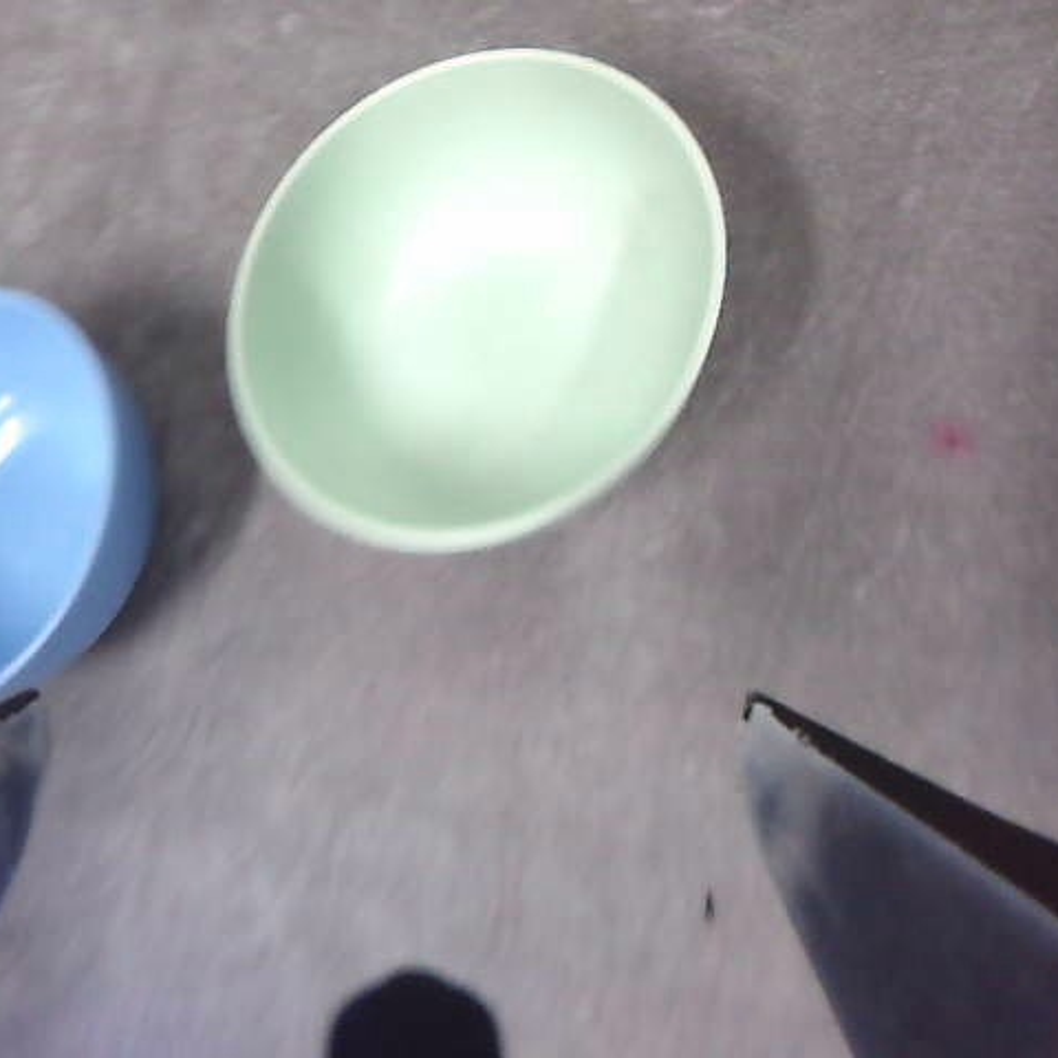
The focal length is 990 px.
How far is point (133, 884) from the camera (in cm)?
32.2
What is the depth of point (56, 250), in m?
0.396
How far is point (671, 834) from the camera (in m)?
0.265
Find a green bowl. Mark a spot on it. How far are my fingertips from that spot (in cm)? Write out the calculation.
Where the fingertips would meet: pixel (398, 717), depth ≈ 13.4 cm
Green bowl: pixel (474, 298), depth ≈ 31.7 cm
Forward = object depth - fingertip depth = 31.7 - 13.4 = 18.3 cm
Right of the fingertips ≈ 2.4 cm
Down from the fingertips ≈ -9.8 cm
Straight-line distance = √(forward² + right² + down²) = √(18.3² + 2.4² + (-9.8)²) = 20.9 cm
